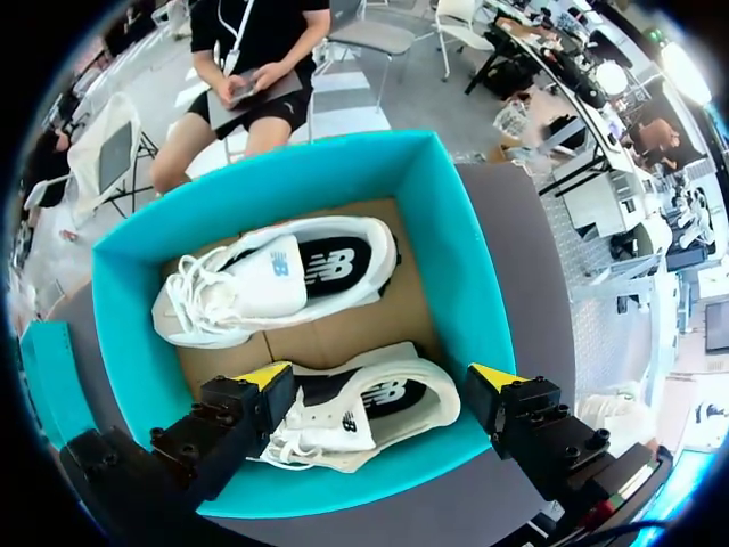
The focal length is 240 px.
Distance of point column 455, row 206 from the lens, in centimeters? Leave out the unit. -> 19.4
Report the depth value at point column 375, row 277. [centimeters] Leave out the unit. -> 19.0
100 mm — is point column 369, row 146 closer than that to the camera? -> no
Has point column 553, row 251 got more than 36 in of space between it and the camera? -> no
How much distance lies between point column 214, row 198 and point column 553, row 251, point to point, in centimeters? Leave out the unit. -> 53.8
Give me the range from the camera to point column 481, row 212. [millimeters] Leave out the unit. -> 355
